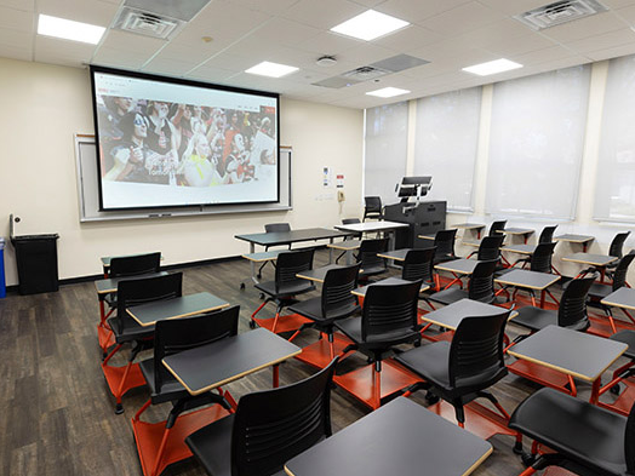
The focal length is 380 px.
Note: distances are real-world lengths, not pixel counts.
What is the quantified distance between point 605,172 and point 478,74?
232 centimetres

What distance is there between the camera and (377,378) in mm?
2896

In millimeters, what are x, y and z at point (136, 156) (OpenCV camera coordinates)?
(-2853, -1278, 5703)

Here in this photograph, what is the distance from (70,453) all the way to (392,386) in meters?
2.16

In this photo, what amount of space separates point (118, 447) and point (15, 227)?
4320 mm

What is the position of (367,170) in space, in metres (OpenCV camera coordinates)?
(1.17, -1.63, 9.14)

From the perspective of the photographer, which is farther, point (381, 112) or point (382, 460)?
point (381, 112)

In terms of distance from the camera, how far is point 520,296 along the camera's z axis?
17.4 ft

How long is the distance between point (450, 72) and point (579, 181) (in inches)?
101

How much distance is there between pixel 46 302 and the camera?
185 inches

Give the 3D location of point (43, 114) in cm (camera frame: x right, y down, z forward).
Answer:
(-390, -176, 505)

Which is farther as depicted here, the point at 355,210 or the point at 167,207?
the point at 355,210

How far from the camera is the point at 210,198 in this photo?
6642 millimetres

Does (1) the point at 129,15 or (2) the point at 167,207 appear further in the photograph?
(2) the point at 167,207

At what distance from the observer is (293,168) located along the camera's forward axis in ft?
26.0

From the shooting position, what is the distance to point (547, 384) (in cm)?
300

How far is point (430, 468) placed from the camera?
3.98ft

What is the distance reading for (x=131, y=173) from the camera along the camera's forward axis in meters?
5.69

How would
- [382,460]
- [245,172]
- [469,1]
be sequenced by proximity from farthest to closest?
[245,172] > [469,1] > [382,460]

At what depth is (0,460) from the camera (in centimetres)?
204

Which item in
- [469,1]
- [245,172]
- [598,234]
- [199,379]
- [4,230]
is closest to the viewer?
[199,379]

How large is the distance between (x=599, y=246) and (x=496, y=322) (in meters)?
4.77

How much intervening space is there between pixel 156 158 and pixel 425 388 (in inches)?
207
